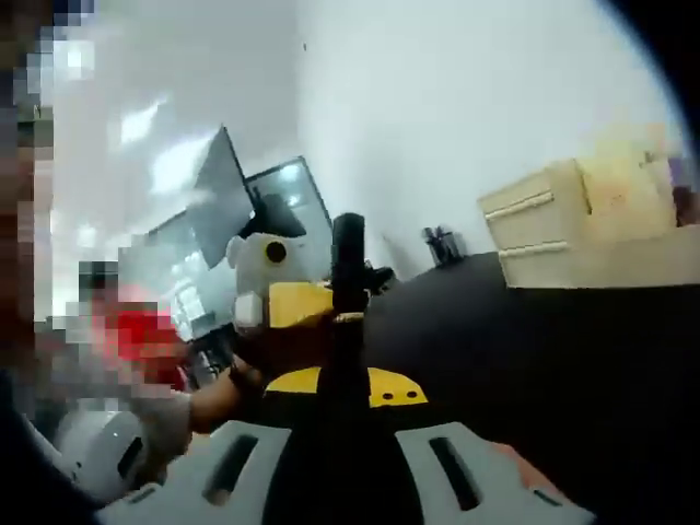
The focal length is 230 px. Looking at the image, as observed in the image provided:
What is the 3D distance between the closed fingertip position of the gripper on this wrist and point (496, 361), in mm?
135

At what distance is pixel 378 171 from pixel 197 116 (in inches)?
72.35

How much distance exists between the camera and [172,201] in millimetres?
2206

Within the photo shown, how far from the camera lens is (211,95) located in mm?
1382

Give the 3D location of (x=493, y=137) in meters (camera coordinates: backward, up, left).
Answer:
(-0.389, 0.281, -0.331)

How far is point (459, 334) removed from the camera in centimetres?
25.5

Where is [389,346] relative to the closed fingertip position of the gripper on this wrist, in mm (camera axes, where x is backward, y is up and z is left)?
(-193, -68, -52)

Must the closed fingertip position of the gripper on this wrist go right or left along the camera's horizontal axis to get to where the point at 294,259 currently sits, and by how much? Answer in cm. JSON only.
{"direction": "left", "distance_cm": 6.5}

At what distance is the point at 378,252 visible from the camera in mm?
1578

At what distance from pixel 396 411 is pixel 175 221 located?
3.381 meters

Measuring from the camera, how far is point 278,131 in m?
2.151

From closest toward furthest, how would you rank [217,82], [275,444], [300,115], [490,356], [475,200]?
[275,444] < [490,356] < [475,200] < [217,82] < [300,115]

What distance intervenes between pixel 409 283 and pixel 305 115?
182.6 cm

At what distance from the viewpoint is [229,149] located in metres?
0.612

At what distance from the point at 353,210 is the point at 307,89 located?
104.3 cm

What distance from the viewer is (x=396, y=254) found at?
1.301 meters

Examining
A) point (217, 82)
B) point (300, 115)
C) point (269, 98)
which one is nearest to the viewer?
point (217, 82)

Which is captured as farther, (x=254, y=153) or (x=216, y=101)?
(x=254, y=153)

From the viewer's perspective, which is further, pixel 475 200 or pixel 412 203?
pixel 412 203

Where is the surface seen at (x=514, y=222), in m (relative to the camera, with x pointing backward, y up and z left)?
(-0.246, 0.052, -0.222)

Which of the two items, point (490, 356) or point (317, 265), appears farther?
point (317, 265)

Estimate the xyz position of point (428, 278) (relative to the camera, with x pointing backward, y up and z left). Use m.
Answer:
(-0.652, -0.048, -0.238)

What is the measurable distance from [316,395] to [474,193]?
635mm

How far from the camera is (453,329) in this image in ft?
0.900

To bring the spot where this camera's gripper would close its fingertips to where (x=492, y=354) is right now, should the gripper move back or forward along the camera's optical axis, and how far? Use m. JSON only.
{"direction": "forward", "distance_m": 0.050}

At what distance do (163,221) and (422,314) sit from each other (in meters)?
3.320

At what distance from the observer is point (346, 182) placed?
5.161ft
